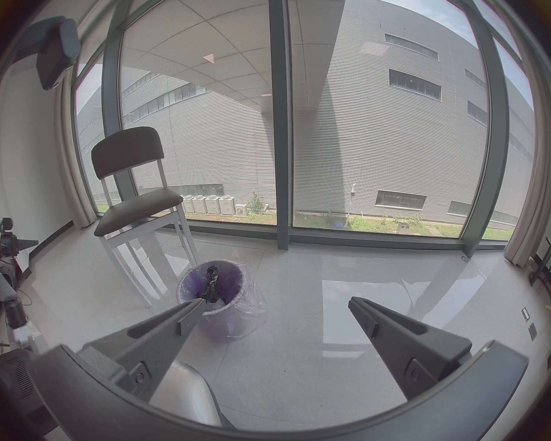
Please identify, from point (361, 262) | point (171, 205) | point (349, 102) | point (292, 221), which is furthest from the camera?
point (292, 221)

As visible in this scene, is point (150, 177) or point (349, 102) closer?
point (349, 102)

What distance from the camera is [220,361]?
407 millimetres

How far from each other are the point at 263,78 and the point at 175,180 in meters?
0.911

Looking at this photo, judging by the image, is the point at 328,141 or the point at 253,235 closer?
the point at 328,141

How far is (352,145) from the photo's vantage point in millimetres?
730

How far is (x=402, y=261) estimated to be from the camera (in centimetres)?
76.1

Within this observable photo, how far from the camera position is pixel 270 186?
0.932 metres

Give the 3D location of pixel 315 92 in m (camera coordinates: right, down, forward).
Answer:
(0.201, -0.642, 0.642)

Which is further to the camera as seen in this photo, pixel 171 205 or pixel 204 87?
pixel 204 87

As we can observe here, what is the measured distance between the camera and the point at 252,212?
104.6cm

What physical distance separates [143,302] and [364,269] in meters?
1.124

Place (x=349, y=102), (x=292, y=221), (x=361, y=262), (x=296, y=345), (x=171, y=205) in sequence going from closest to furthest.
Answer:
(x=296, y=345) → (x=171, y=205) → (x=349, y=102) → (x=361, y=262) → (x=292, y=221)

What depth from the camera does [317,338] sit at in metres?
0.475

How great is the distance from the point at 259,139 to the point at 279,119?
232mm

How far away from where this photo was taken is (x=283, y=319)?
555mm

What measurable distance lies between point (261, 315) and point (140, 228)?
53.2cm

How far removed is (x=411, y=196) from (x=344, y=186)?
0.442 metres

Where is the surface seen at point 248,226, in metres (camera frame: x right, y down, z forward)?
(-0.187, 0.041, 1.076)

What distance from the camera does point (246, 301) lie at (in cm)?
41.6

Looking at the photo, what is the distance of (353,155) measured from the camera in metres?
0.754

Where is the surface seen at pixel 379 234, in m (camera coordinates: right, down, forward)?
(0.688, 0.093, 0.913)

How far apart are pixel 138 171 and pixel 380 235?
6.549 ft
